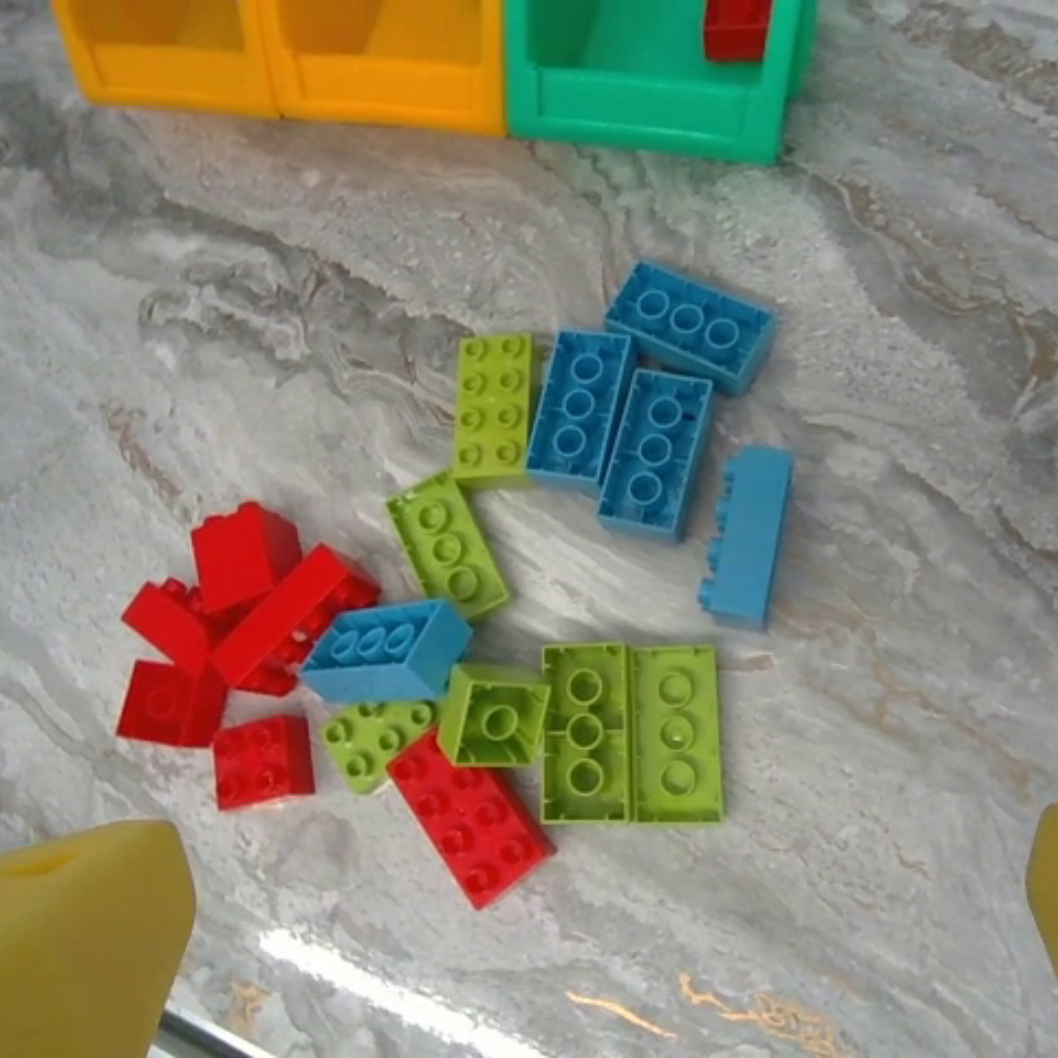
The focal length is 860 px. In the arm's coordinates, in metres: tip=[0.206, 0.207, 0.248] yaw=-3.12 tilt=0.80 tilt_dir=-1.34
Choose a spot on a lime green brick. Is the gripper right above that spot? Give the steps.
Lime green brick: at (433, 516)
Going straight down, the gripper lands at: (746, 834)
Gap right in the picture ~ -0.119 m
Gap up in the picture ~ 0.129 m
Picture right, in the arm's axes = (cos(yaw), sin(yaw)) = (cos(-3.12), sin(-3.12)) = (-1.000, -0.022)
Picture up, in the arm's axes = (-sin(yaw), cos(yaw)) = (0.022, -1.000)
Move = gap right * picture right + gap up * picture up = -0.119 * (-1.000, -0.022) + 0.129 * (0.022, -1.000) = (0.122, -0.126) m
Target = tip + move = (0.206, 0.207) + (0.122, -0.126) = (0.328, 0.081) m
Length of the move = sqrt(0.122**2 + (-0.126)**2) = 0.175 m
Lined up (within 0.02 m)? 0.175 >= 0.02, so no
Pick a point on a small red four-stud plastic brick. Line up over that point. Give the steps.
Small red four-stud plastic brick: at (477, 825)
Going straight down, the gripper lands at: (746, 834)
Gap right in the picture ~ -0.093 m
Gap up in the picture ~ 0.005 m
Picture right, in the arm's axes = (cos(yaw), sin(yaw)) = (cos(-3.12), sin(-3.12)) = (-1.000, -0.022)
Picture up, in the arm's axes = (-sin(yaw), cos(yaw)) = (0.022, -1.000)
Move = gap right * picture right + gap up * picture up = -0.093 * (-1.000, -0.022) + 0.005 * (0.022, -1.000) = (0.093, -0.003) m
Target = tip + move = (0.206, 0.207) + (0.093, -0.003) = (0.299, 0.204) m
Length of the move = sqrt(0.093**2 + (-0.003)**2) = 0.093 m
Already lined up (within 0.02 m)? 0.093 >= 0.02, so no
